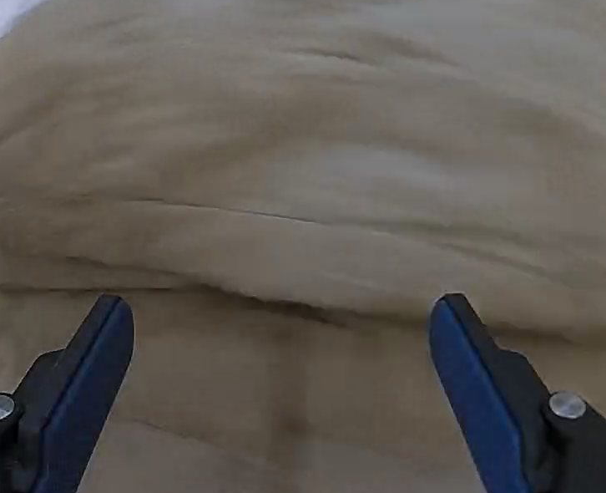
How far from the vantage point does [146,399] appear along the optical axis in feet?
0.75

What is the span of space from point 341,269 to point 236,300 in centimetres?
5.2

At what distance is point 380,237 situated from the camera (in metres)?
0.20

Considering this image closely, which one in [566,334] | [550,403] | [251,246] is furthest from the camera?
[251,246]

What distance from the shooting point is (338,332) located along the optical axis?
0.659 feet

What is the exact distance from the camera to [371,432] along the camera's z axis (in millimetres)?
187

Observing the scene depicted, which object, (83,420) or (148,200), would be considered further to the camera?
(148,200)

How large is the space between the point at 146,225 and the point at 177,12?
0.10 m

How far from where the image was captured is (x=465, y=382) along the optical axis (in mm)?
96

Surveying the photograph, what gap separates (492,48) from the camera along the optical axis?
195 millimetres

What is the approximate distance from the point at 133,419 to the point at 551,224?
0.659 feet

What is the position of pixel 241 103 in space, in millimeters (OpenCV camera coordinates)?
(-25, -58, 206)

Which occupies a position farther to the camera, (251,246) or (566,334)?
(251,246)

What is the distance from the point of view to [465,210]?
19.2 centimetres

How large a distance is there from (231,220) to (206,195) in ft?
0.05

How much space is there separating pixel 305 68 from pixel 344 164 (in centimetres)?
4.3

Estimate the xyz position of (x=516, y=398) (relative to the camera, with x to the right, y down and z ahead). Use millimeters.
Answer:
(36, 27, 81)

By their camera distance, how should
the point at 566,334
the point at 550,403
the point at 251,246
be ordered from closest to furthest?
the point at 550,403 < the point at 566,334 < the point at 251,246

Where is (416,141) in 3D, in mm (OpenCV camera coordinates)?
(44, -40, 195)

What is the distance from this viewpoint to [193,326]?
8.99 inches

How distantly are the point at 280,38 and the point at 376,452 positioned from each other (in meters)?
0.17

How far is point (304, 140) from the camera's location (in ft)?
0.66

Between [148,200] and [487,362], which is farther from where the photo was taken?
[148,200]
